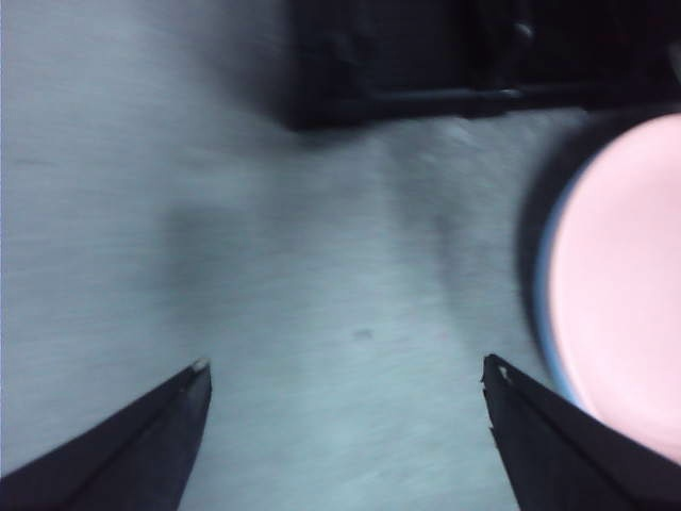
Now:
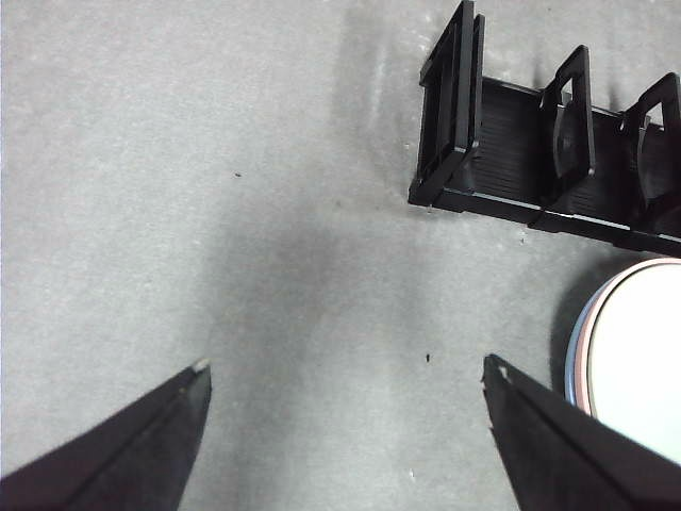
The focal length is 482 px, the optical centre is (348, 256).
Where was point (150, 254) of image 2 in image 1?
out of view
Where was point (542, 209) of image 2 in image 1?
[474, 91]
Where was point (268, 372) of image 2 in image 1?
hidden
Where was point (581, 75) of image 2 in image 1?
out of view
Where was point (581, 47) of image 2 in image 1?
out of view
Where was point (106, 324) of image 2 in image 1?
out of view
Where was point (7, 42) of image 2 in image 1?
out of view
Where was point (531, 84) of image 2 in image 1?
out of view
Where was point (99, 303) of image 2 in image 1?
out of view
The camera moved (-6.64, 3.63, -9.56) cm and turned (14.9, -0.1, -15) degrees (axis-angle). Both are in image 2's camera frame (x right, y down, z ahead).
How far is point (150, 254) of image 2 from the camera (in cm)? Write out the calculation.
Match in image 1: out of view, so can't triangulate
Depth ≈ 30.8 cm
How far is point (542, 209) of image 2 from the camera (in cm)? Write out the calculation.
Match in image 1: (474, 91)
Lens distortion: small
Without the rotation = (474, 91) rotated by (-14.9, 0.1, 15) degrees = (490, 257)
Disparity in x = 490 − 542 = -52 px
Pixels from centre = 490 − 348 = 142 px
Depth = (focal length × move right − pixels from centre × move ahead) / disparity = (482 × (-6.64) − 142 × (-9.56)) / (-52) = (-3200.48 − (-1357.52)) / (-52) = -1842.96 / (-52) = 35.4 cm
